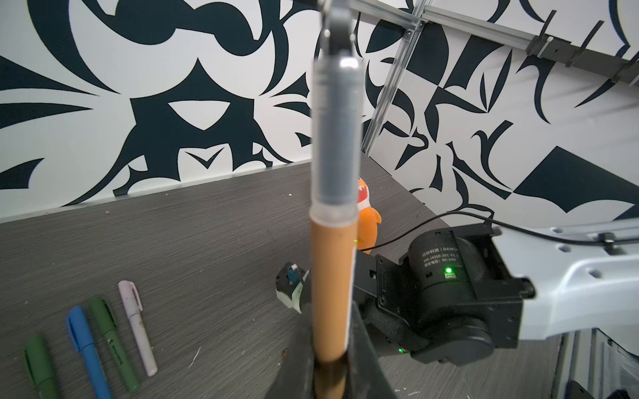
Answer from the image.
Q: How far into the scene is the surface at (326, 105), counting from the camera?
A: Approx. 44 millimetres.
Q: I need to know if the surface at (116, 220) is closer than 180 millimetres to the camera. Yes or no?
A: No.
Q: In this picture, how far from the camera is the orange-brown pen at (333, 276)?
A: Approx. 56 millimetres.
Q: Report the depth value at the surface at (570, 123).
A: Approx. 495 millimetres.
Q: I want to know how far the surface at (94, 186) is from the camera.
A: Approx. 439 millimetres.
